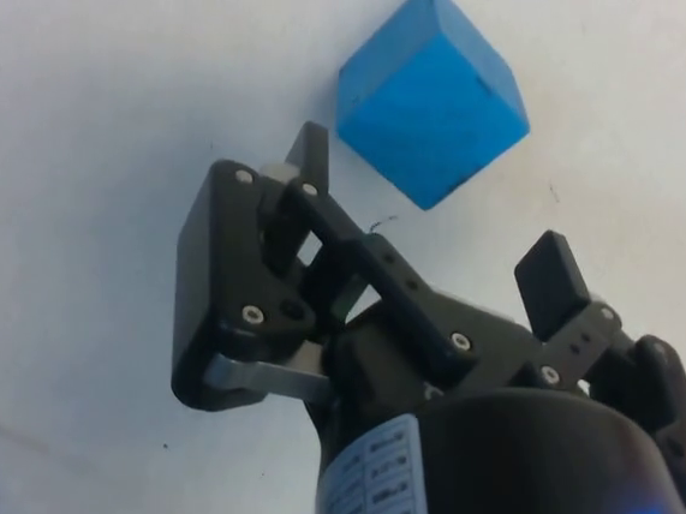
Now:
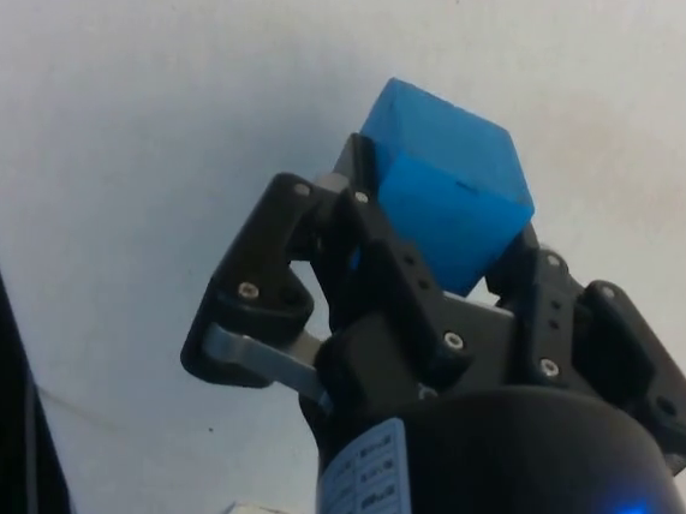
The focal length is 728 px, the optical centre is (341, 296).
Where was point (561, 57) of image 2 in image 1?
[634, 22]
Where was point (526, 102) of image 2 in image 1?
[582, 78]
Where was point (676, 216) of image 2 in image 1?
out of view
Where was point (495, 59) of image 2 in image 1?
[550, 20]
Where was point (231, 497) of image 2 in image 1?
out of view
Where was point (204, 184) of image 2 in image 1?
[166, 164]
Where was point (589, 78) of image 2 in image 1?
[664, 51]
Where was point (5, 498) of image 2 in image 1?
out of view
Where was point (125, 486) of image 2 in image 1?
[63, 506]
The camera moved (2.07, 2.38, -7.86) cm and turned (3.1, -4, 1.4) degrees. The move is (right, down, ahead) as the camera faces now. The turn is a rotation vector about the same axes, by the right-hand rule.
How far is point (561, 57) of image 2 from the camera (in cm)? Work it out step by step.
In image 1: (634, 22)
Lens distortion: small
With the camera's turn undone = (634, 22) rotated by (-3.1, 4, -1.4) degrees = (682, 51)
Disparity in x = 682 - 561 = 121 px
Pixels from centre = 682 - 341 = 341 px
Depth = (focal length × move right - pixels from centre × move ahead) / disparity = (728 × 2.07 - 341 × (-7.86)) / 121 = (1506.96 - (-2680.26)) / 121 = 4187.22 / 121 = 34.6 cm
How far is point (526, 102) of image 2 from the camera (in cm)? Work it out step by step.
In image 1: (582, 78)
Lens distortion: small
With the camera's turn undone = (582, 78) rotated by (-3.1, 4, -1.4) degrees = (631, 109)
Disparity in x = 631 - 526 = 105 px
Pixels from centre = 631 - 341 = 290 px
Depth = (focal length × move right - pixels from centre × move ahead) / disparity = (728 × 2.07 - 290 × (-7.86)) / 105 = (1506.96 - (-2279.4)) / 105 = 3786.36 / 105 = 36.1 cm
